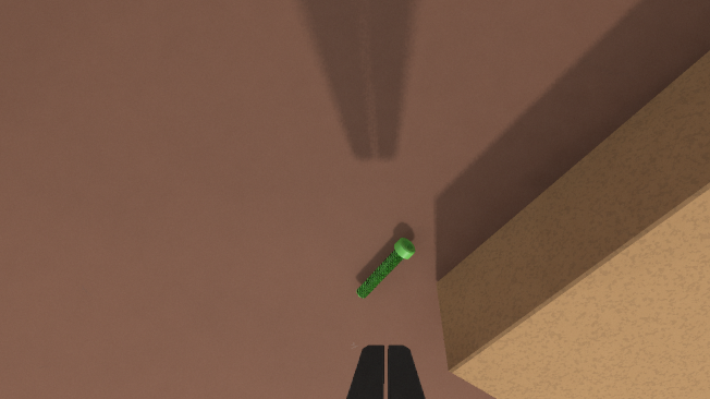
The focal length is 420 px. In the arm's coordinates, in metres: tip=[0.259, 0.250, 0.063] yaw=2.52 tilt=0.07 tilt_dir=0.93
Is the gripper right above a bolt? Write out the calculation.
Bolt: pixel (387, 266)
Spot straight below the gripper: (386, 262)
Offset right in the picture ~ 0.001 m
Offset up in the picture ~ -0.001 m
Picture right, in the arm's axes = (cos(yaw), sin(yaw)) = (cos(2.52), sin(2.52)) = (-0.813, 0.582)
Picture up, in the arm's axes = (-sin(yaw), cos(yaw)) = (-0.582, -0.813)
Move = offset right * picture right + offset up * picture up = 0.001 * (-0.813, 0.582) + (-0.001) * (-0.582, -0.813) = (0.000, 0.001) m
Target = tip + move = (0.259, 0.250) + (0.000, 0.001) = (0.259, 0.251) m
Length of the move = sqrt(0.000**2 + 0.001**2) = 0.001 m
Lined up (within 0.02 m)? 0.001 < 0.02, so yes
